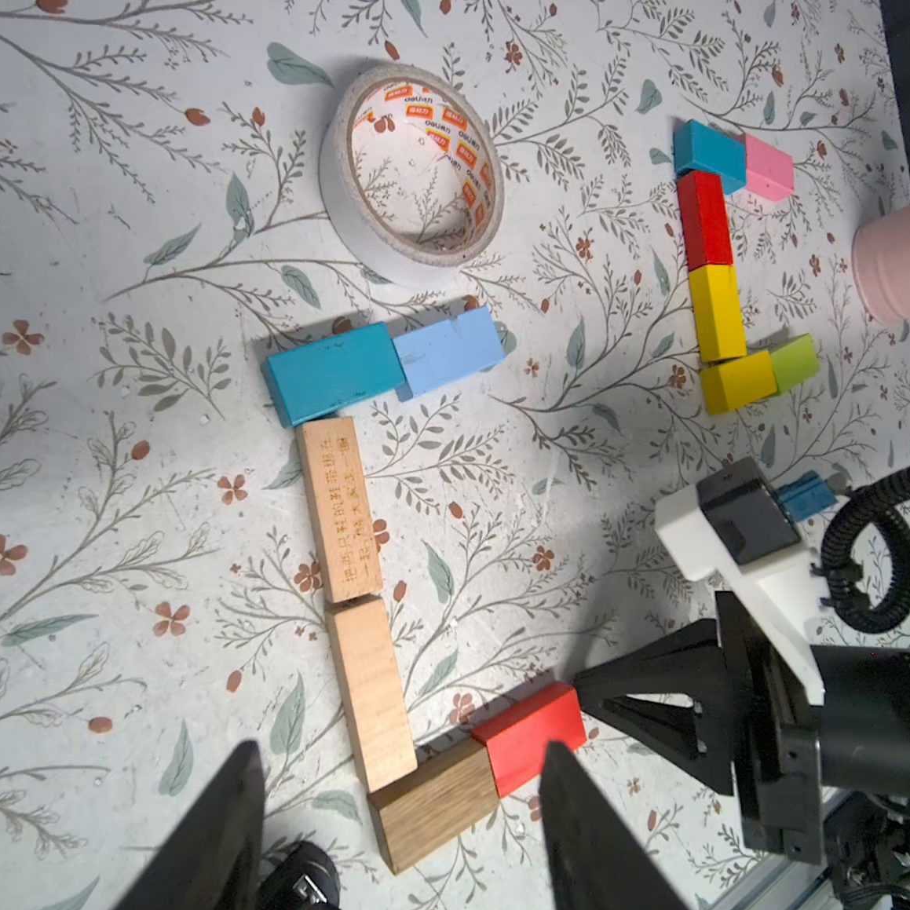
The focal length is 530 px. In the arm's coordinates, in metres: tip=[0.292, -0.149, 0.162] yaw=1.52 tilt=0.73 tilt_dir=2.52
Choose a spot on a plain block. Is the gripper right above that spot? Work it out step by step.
Plain block: pixel (340, 370)
Where the gripper would land: (250, 640)
Offset right in the image ≈ 0.033 m
Offset up in the image ≈ 0.109 m
Image right, in the arm's axes = (cos(yaw), sin(yaw)) = (cos(1.52), sin(1.52)) = (0.051, 0.999)
Image up, in the arm's axes = (-sin(yaw), cos(yaw)) = (-0.999, 0.051)
Move = offset right × image right + offset up × image up = 0.033 × (0.051, 0.999) + 0.109 × (-0.999, 0.051) = (-0.107, 0.039) m
Target = tip + move = (0.292, -0.149) + (-0.107, 0.039) = (0.185, -0.110) m
Length of the move = √((-0.107)² + 0.039²) = 0.114 m
Lined up (within 0.02 m)? 0.114 ≥ 0.02, so no
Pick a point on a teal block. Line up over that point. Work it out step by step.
Teal block: pixel (701, 148)
Where the gripper would land: (250, 640)
Offset right in the image ≈ 0.286 m
Offset up in the image ≈ 0.287 m
Image right, in the arm's axes = (cos(yaw), sin(yaw)) = (cos(1.52), sin(1.52)) = (0.051, 0.999)
Image up, in the arm's axes = (-sin(yaw), cos(yaw)) = (-0.999, 0.051)
Move = offset right × image right + offset up × image up = 0.286 × (0.051, 0.999) + 0.287 × (-0.999, 0.051) = (-0.272, 0.300) m
Target = tip + move = (0.292, -0.149) + (-0.272, 0.300) = (0.020, 0.151) m
Length of the move = √((-0.272)² + 0.300²) = 0.405 m
Lined up already (within 0.02 m)? 0.405 ≥ 0.02, so no
